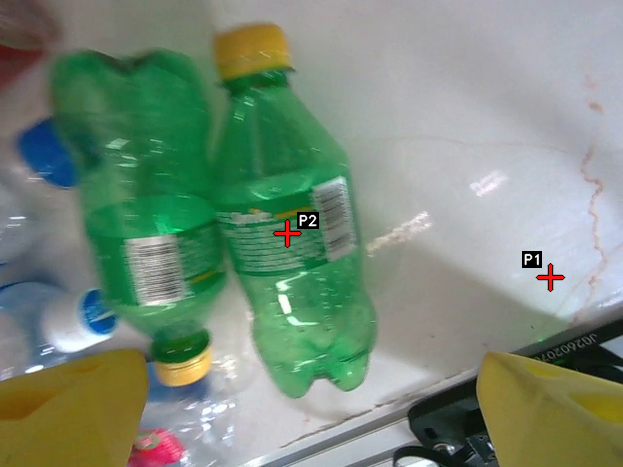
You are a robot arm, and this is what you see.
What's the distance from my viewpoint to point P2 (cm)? 14.4 cm
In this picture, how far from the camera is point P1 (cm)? 20.8 cm
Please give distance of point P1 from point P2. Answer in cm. 15.6 cm
